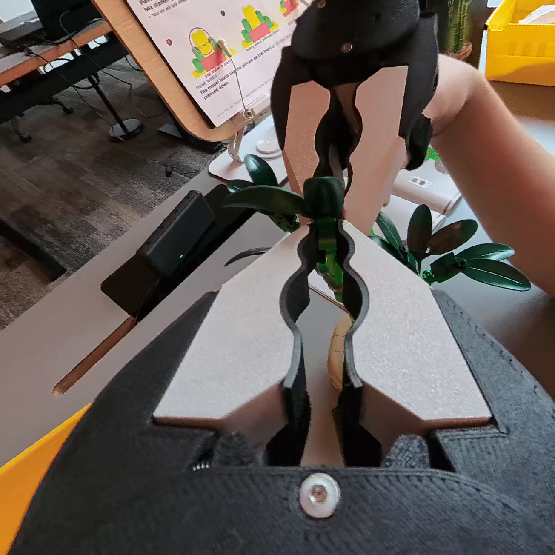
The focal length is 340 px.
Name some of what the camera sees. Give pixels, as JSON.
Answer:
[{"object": "rounded tan pot", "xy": [339, 347]}]

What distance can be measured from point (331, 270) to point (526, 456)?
0.374 ft

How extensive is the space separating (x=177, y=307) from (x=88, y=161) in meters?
2.327

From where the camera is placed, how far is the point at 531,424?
0.190ft

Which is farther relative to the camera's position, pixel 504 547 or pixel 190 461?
pixel 190 461

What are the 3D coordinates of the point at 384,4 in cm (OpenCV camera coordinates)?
(5.7, -14.5, 16.5)

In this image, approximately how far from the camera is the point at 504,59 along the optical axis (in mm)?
541

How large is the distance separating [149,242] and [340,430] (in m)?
0.339

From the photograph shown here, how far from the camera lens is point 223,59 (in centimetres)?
44.4

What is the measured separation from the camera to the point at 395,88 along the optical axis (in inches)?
6.11

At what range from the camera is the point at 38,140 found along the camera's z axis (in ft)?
9.156

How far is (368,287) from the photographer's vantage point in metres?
0.094

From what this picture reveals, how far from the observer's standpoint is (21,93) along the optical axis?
52.54 inches

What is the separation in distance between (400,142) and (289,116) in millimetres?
64

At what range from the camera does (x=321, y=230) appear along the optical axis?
13.3 cm

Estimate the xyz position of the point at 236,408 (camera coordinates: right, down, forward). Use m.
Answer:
(-0.007, 0.025, 0.070)
